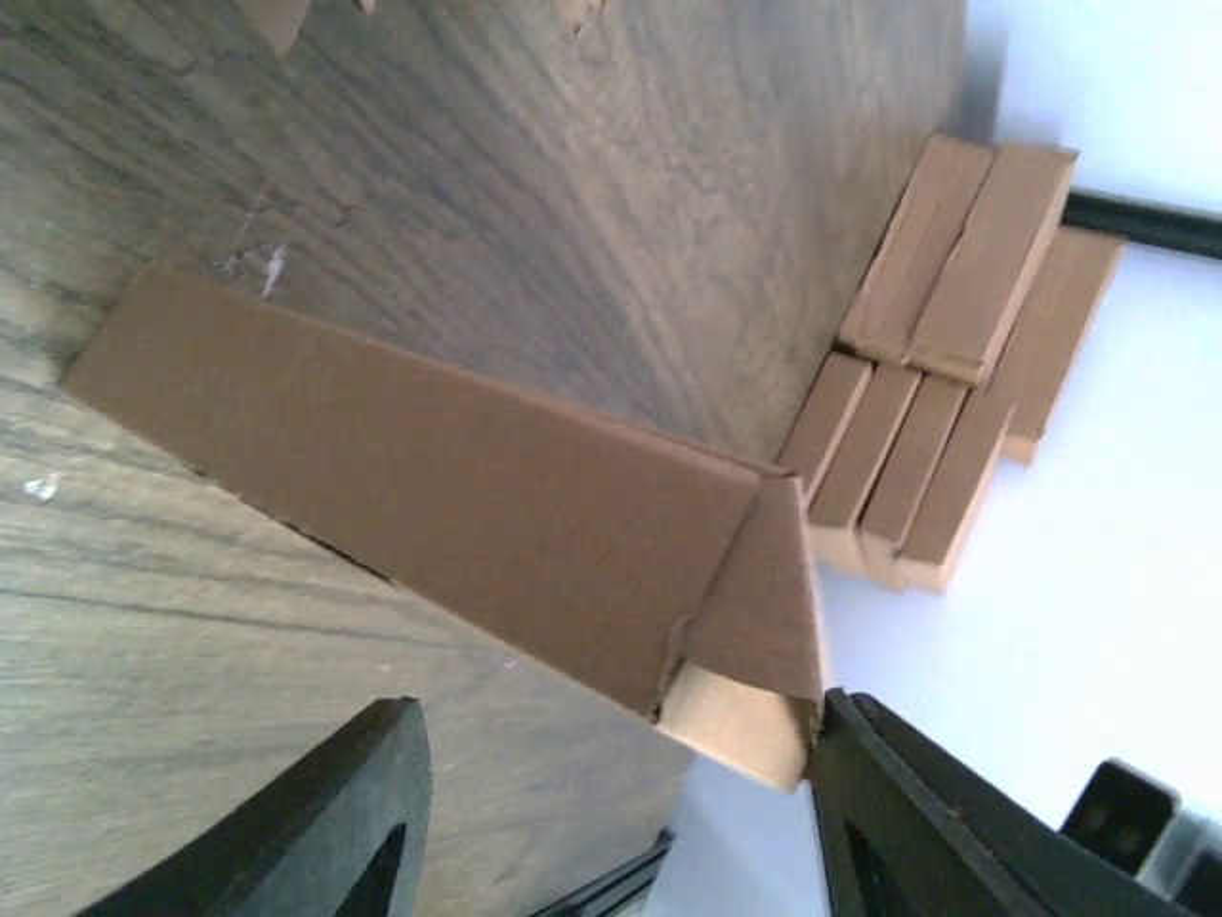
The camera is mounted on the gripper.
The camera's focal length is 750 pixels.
distance from camera to the box @ [631, 554]? Tell me briefly.
Answer:
The box @ [631, 554] sits 93 mm from the camera.
Would you mind estimating how wide the box @ [631, 554] is? Tell me briefly.
Answer:
The true width of the box @ [631, 554] is 32 mm.
